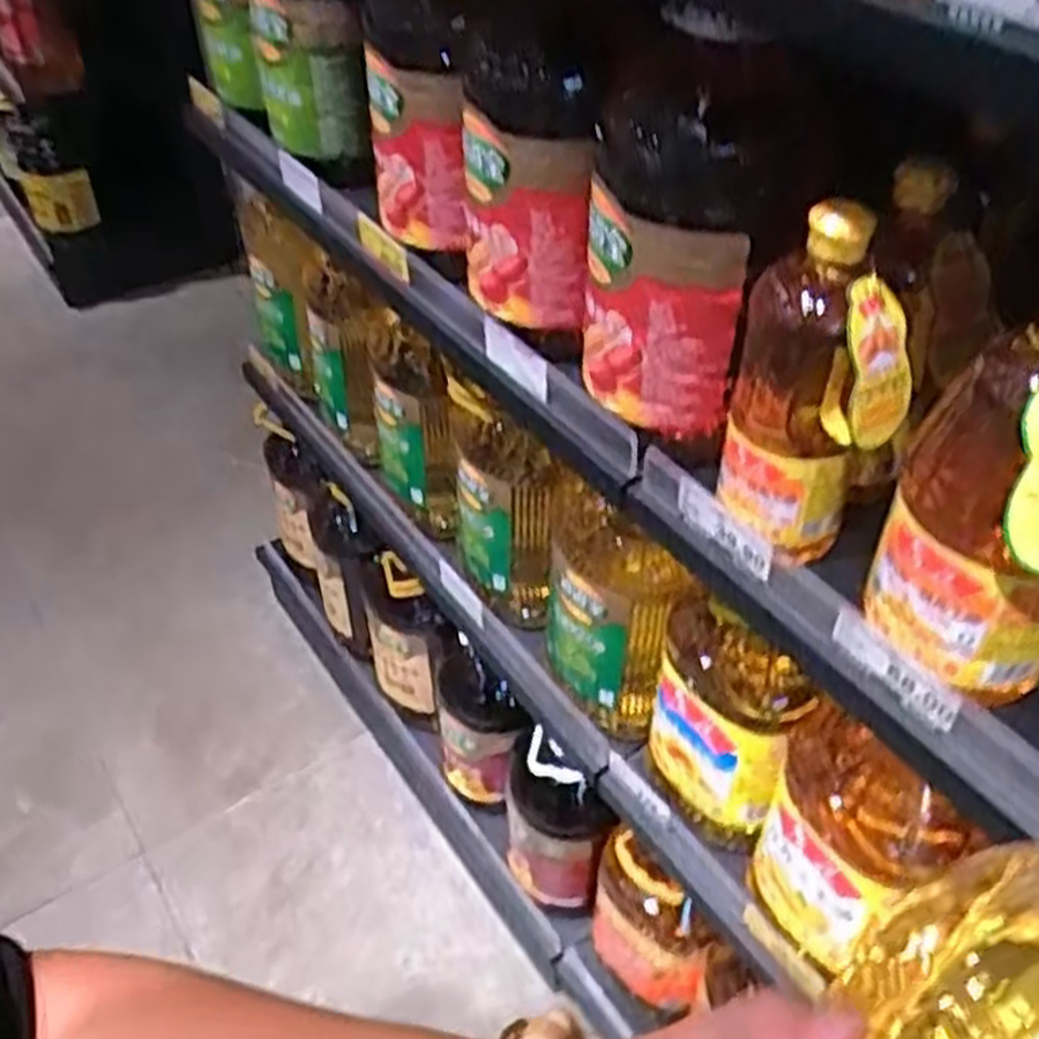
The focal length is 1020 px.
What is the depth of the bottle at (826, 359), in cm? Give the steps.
Edges: (857, 202), (789, 559)
True span ≈ 23.3 cm
Span in the image = √((857 − 789)² + (559 − 202)²) = 363 px
Depth = focal length × true span ÷ span in the image = 1020 × 23.3 ÷ 363 = 65.5 cm
